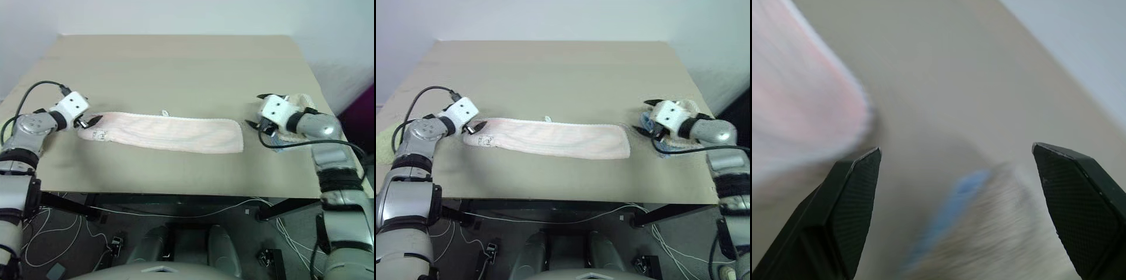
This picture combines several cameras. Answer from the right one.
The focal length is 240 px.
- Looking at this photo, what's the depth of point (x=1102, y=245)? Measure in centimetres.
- 6.3 centimetres
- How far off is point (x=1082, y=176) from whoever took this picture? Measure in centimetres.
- 7.0 centimetres
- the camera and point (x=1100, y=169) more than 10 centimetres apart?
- no
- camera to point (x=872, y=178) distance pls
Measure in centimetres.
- 9.2 centimetres
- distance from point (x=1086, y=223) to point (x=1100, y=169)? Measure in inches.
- 0.7 inches
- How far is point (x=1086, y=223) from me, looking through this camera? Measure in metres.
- 0.069 metres
